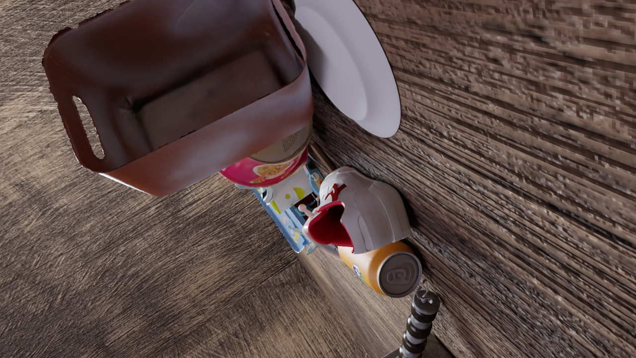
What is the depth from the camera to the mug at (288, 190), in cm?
101.1
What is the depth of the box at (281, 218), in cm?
110.3
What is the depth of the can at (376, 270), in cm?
68.3
